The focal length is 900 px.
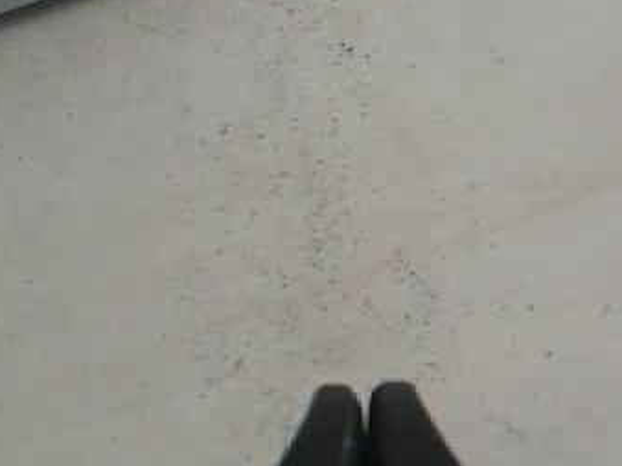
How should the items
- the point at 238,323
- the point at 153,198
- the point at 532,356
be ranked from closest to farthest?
the point at 532,356
the point at 238,323
the point at 153,198

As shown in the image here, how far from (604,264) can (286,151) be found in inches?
3.22

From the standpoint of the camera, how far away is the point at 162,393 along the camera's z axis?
0.209 m

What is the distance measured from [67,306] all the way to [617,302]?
0.425ft

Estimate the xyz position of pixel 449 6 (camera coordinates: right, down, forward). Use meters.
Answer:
(0.036, -0.058, 0.229)

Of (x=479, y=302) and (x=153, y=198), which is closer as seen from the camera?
(x=479, y=302)

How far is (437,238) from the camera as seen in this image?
20.4 centimetres

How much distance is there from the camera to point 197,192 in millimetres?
229

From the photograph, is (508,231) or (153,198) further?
(153,198)

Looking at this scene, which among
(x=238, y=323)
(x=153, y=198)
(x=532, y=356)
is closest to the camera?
(x=532, y=356)

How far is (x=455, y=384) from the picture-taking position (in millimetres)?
189

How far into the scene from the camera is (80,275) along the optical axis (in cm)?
22.9

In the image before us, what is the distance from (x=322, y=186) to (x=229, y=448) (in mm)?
64

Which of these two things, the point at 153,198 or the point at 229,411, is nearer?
the point at 229,411

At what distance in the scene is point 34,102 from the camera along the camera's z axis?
258 millimetres

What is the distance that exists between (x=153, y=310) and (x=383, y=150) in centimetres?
6.7

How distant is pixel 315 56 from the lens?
235 millimetres

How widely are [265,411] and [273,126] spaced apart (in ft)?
0.238

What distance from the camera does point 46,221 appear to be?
0.239 metres

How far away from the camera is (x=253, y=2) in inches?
9.81

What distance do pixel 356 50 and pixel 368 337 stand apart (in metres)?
0.078

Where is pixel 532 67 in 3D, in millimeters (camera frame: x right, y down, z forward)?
(53, -40, 215)

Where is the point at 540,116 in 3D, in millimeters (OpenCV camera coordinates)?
(54, -27, 209)
